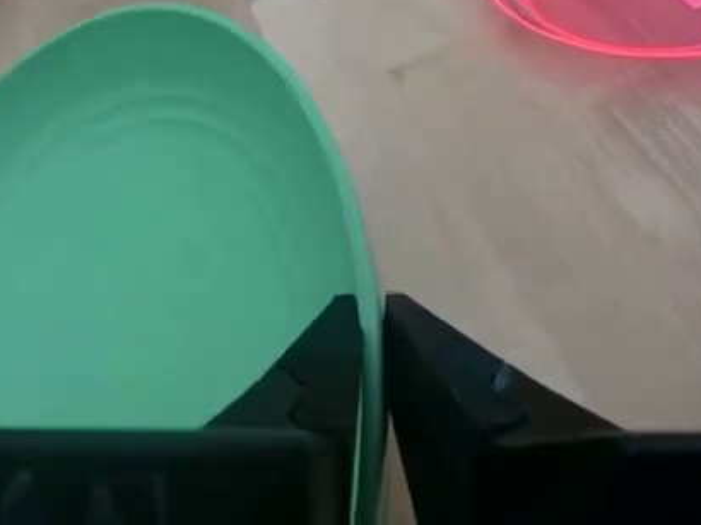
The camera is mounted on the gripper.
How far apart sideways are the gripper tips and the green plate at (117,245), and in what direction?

74 millimeters to the left

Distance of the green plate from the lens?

177 millimeters

